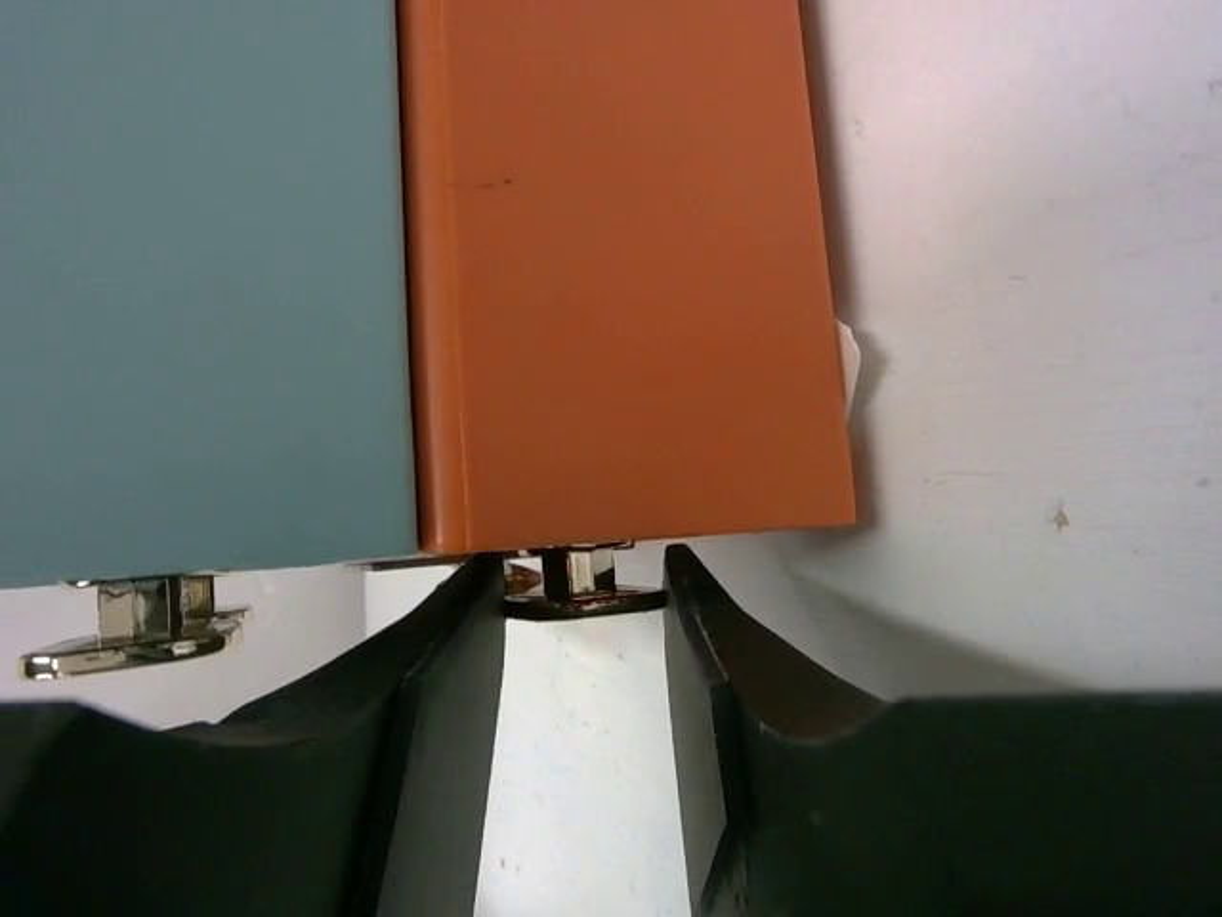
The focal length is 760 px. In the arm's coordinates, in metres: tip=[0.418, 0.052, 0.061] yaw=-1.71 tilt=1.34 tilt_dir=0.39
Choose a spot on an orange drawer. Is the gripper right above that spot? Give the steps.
Orange drawer: at (611, 268)
Going straight down, the gripper lands at: (747, 559)
Offset right in the picture ≈ 0.044 m (measured parallel to the ground, though from here the point appears left of the landing spot)
Offset up in the picture ≈ 0.042 m
Picture right, in the arm's axes = (cos(yaw), sin(yaw)) = (cos(-1.71), sin(-1.71)) = (-0.139, -0.990)
Picture up, in the arm's axes = (-sin(yaw), cos(yaw)) = (0.990, -0.139)
Move = offset right × picture right + offset up × picture up = 0.044 × (-0.139, -0.990) + 0.042 × (0.990, -0.139) = (0.035, -0.049) m
New position = tip + move = (0.418, 0.052) + (0.035, -0.049) = (0.453, 0.003) m
Distance to move = √(0.035² + (-0.049)²) = 0.060 m
Lined up (within 0.02 m)? 0.060 ≥ 0.02, so no
